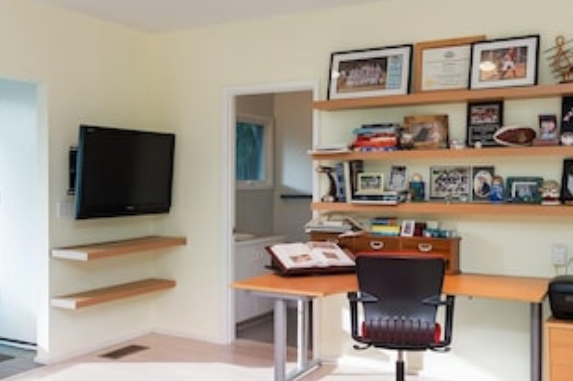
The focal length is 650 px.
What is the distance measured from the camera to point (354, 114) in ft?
15.5

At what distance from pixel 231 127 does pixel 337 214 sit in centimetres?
122

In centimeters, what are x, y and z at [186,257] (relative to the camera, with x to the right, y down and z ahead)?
(-86, 58, 555)

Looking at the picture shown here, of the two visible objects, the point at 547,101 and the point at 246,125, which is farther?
the point at 246,125

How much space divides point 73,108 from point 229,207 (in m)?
1.46

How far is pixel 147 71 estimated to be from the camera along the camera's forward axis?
5609 millimetres

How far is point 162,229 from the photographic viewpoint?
5.67m

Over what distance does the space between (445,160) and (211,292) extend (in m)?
2.25

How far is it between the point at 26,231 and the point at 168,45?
1964 millimetres

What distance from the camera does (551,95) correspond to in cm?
396

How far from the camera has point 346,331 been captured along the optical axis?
4.78m

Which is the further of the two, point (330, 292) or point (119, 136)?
point (119, 136)

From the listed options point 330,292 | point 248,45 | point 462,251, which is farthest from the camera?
point 248,45

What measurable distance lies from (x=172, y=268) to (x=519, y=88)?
3209 mm

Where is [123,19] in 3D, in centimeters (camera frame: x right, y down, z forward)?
(-129, -135, 507)

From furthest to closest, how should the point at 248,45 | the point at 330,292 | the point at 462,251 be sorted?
1. the point at 248,45
2. the point at 462,251
3. the point at 330,292

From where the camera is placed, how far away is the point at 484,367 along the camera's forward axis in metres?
4.29

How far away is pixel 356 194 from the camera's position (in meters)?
4.58

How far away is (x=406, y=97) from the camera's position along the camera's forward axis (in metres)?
4.30

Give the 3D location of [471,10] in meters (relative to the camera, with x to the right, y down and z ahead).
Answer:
(1.22, -1.19, 4.32)

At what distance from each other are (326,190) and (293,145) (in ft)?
7.57

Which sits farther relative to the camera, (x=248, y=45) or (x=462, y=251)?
(x=248, y=45)

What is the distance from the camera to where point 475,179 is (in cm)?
429
